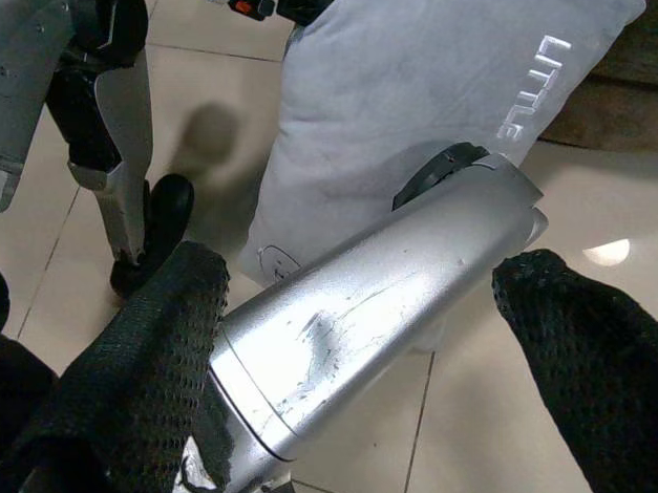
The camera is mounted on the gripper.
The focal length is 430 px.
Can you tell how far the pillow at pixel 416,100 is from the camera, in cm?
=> roughly 30.0 cm
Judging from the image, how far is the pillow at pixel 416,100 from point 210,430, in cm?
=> roughly 25.0 cm
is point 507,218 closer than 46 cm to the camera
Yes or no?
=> yes
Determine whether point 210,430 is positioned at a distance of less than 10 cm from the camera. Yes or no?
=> no
